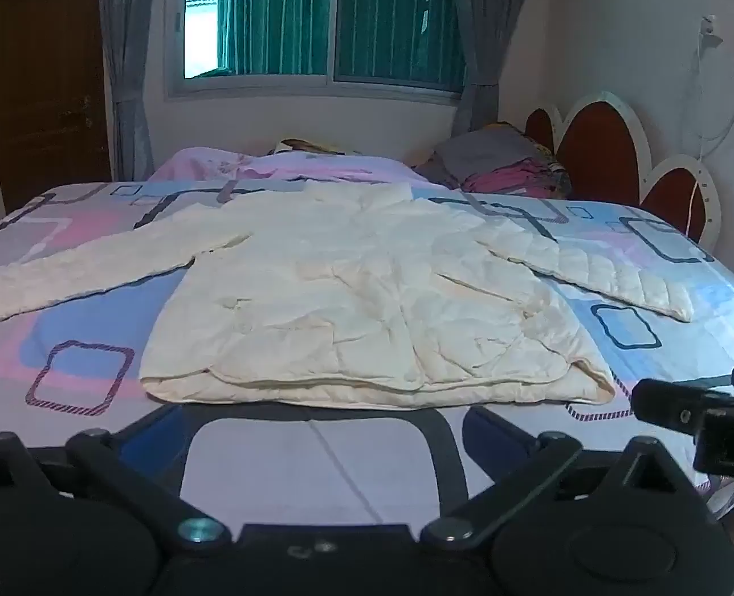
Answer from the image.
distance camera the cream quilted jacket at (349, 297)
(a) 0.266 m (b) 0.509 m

(b)

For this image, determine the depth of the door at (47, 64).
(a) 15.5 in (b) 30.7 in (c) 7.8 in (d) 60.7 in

(d)

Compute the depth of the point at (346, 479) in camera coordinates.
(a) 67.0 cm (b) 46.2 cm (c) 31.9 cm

(c)

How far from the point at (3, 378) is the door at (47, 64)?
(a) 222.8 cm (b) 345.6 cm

(a)

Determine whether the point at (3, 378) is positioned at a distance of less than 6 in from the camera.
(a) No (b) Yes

(a)

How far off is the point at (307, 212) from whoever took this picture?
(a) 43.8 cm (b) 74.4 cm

(b)

